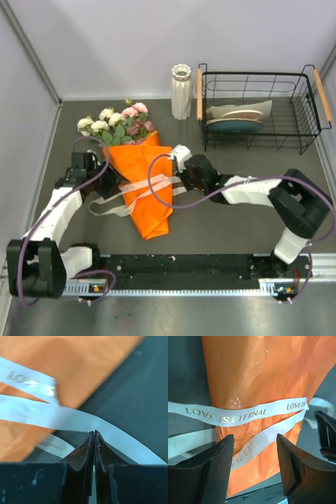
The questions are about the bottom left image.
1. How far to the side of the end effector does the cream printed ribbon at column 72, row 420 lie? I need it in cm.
Roughly 2.7 cm left for the cream printed ribbon at column 72, row 420.
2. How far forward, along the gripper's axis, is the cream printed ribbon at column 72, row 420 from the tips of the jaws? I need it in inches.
The cream printed ribbon at column 72, row 420 is 1.1 in ahead.
